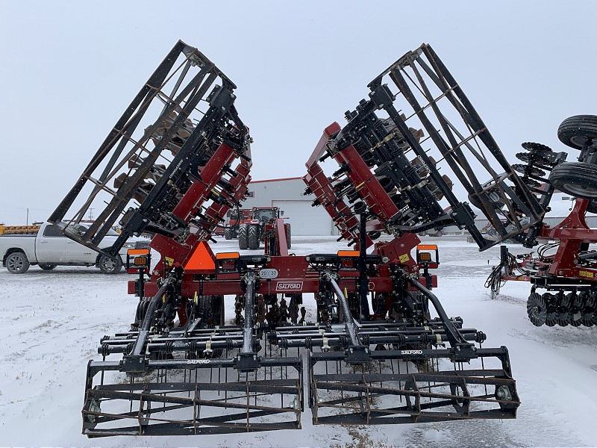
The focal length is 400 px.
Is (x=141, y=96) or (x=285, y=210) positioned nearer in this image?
(x=141, y=96)

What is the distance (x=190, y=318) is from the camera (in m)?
4.62

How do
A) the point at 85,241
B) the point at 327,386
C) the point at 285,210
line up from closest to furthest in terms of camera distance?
the point at 327,386 < the point at 85,241 < the point at 285,210

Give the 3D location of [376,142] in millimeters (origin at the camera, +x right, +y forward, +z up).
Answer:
(925, 4801, 961)

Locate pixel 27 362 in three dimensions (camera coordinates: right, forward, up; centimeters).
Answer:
(-344, 514, -176)

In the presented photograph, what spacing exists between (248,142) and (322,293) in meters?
2.43

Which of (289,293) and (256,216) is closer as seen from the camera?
(289,293)

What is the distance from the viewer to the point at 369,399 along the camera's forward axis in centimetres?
308

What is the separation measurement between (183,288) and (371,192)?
8.53 ft

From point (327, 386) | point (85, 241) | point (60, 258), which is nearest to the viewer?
point (327, 386)

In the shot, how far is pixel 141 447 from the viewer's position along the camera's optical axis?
3207 mm

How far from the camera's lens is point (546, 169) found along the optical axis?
6086 mm

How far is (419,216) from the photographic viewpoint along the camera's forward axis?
4906 millimetres

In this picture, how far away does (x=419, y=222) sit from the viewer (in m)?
5.17

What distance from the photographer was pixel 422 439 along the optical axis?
3.40m

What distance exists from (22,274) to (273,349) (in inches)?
448

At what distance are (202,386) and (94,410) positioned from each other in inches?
33.4

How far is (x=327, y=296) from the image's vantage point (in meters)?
4.96

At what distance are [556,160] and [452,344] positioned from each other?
3788 mm

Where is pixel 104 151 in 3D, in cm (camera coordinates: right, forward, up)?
(-199, 415, 74)

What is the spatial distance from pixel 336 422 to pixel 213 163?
3.22 m

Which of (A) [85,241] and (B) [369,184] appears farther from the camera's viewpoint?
(B) [369,184]

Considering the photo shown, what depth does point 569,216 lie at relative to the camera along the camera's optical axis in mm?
6102
